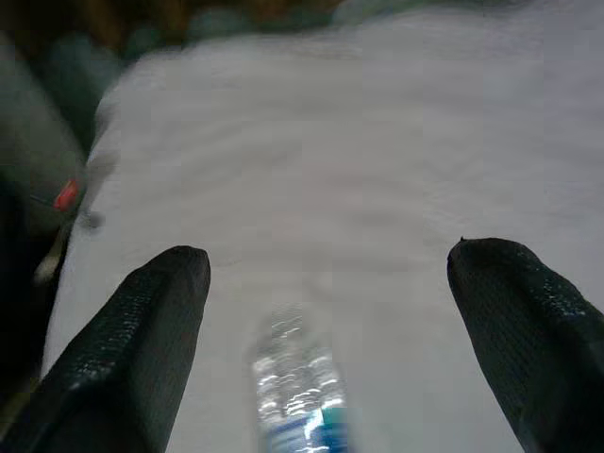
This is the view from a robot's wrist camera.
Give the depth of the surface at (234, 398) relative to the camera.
about 31.4cm
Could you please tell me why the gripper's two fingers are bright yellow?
The gripper's two fingers are actually black, not bright yellow.
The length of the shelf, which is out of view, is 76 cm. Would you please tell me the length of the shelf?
76 cm
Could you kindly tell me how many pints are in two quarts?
Four pints
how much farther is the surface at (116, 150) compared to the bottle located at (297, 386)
about 30.5cm
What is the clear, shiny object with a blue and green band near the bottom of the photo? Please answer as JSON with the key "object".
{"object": "plastic bottle"}
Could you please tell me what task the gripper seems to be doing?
Reaching to pick something up
